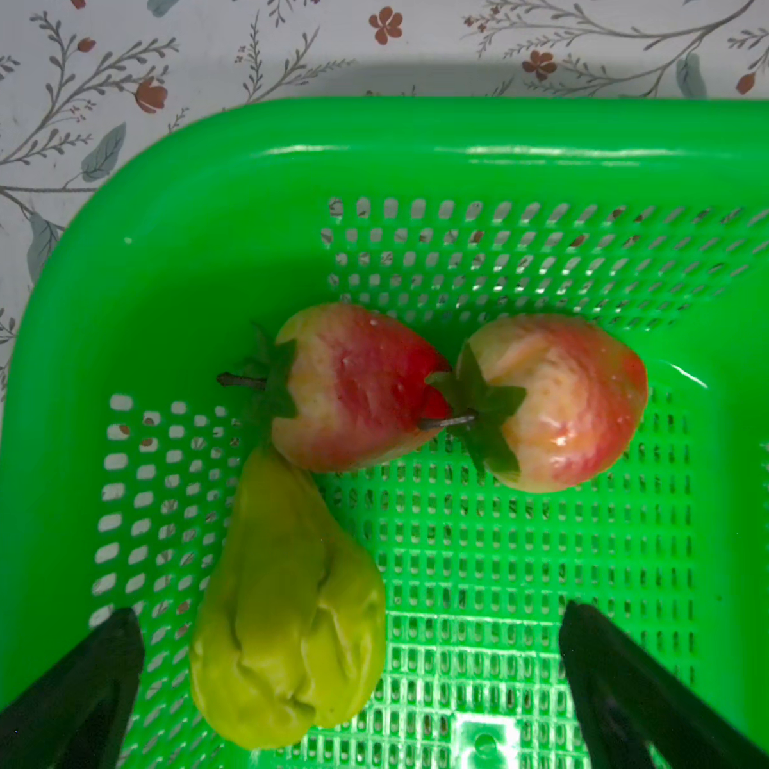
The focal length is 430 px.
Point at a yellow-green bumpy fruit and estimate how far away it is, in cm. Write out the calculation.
Pixel: (289, 619)
Endpoints: (209, 581), (386, 637)
Apparent size = √((386 − 209)² + (637 − 581)²) = 186 px
Physical size ≈ 6.0 cm
Distance from the camera = focal length × physical size / apparent size = 430 × 6.0 / 186 = 13.9 cm
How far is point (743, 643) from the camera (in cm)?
16.9
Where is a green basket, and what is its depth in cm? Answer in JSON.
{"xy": [203, 199], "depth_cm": 10.7}
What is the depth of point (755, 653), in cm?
16.5
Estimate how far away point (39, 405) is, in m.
0.100
